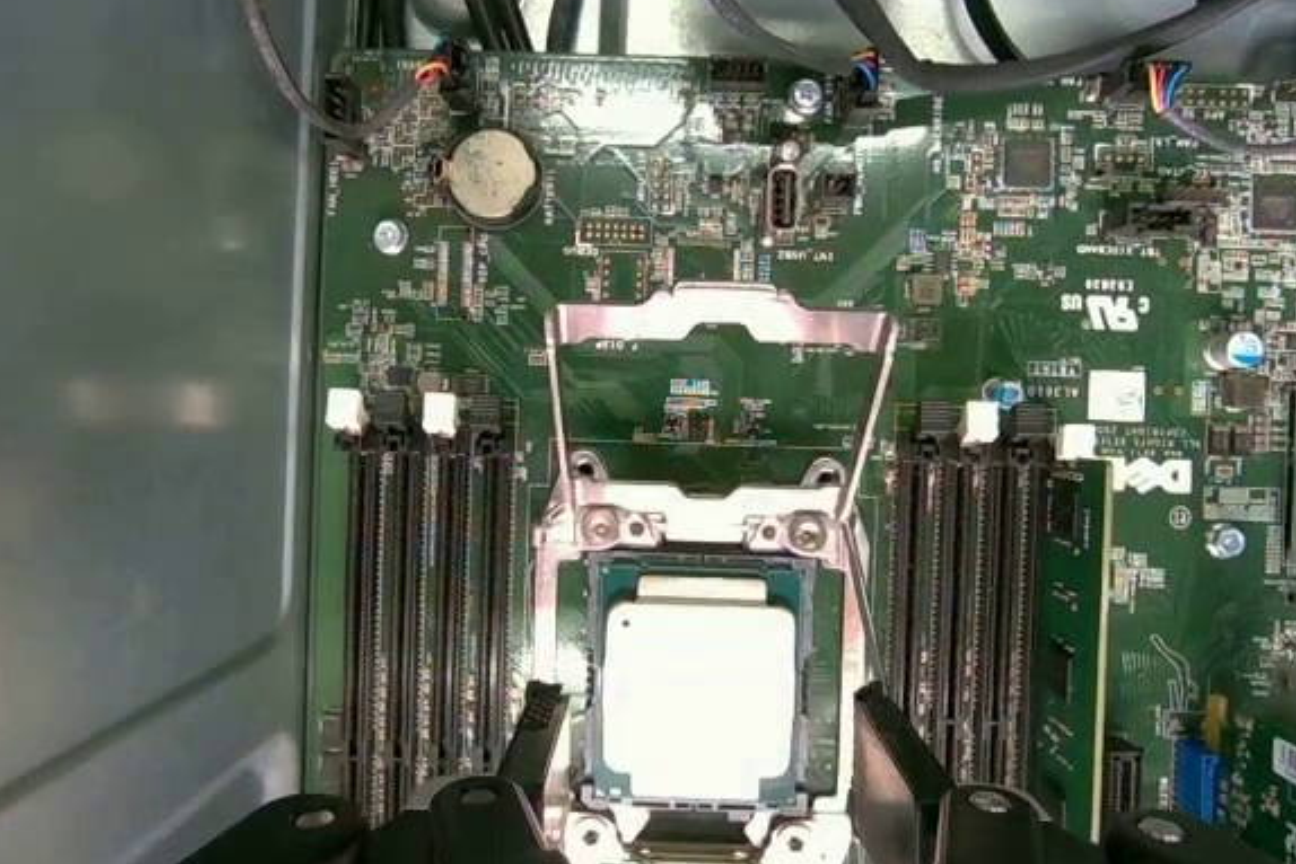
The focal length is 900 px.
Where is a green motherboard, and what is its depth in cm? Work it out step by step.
Position in the image: (1087, 305)
Opposite edges: (317, 488), (1290, 513)
Span in pixels = sqrt((1290 - 317)^2 + (513 - 488)^2) = 973 px
Real span: about 22.6 cm
Distance = focal length * real span / span in pixels = 900 * 22.6 / 973 = 20.9 cm
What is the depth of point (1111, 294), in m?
0.206
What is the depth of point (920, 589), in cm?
20.3
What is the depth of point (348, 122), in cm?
19.7
